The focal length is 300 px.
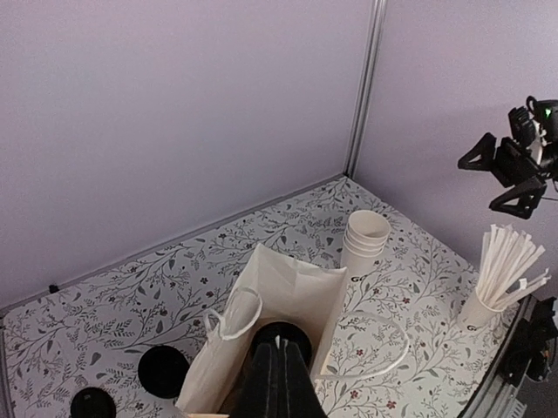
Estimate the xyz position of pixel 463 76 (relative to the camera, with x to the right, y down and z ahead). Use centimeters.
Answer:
(48.0, -33.0, 61.0)

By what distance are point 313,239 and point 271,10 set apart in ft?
1.837

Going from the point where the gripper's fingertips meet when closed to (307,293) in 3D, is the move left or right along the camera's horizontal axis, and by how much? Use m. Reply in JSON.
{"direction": "right", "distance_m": 0.039}

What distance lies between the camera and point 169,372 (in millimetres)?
421

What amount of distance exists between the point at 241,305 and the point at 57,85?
46.9 centimetres

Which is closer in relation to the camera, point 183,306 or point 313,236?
point 183,306

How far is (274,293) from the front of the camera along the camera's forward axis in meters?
0.385

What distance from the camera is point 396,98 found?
2.647ft

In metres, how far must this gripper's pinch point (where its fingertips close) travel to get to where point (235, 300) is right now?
0.220

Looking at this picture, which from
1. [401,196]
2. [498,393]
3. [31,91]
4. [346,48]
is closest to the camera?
[31,91]

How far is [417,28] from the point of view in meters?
0.656

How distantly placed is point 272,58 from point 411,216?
0.644m

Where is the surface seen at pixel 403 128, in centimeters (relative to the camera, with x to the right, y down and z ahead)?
(38.3, -23.1, 82.3)

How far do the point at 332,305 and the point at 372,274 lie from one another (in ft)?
1.141

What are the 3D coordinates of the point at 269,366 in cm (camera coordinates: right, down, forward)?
(-0.2, 4.6, 7.6)

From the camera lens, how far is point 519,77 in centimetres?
49.1

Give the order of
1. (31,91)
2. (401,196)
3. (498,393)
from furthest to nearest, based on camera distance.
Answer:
(401,196) → (498,393) → (31,91)

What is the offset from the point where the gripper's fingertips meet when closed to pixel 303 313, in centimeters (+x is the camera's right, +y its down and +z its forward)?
(3.8, 10.2, 30.5)

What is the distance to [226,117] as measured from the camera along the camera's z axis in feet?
2.109

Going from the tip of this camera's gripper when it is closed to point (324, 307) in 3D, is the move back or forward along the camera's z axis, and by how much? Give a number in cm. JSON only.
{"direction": "forward", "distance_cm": 28.3}

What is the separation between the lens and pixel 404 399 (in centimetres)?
42.7

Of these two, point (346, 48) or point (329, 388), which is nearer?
point (329, 388)

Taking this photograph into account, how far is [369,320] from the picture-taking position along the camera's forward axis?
0.568 meters

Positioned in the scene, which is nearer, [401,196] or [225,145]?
[225,145]

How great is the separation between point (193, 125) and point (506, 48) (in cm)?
75.9

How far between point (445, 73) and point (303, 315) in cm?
69.6

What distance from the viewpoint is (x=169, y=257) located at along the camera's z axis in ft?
2.204
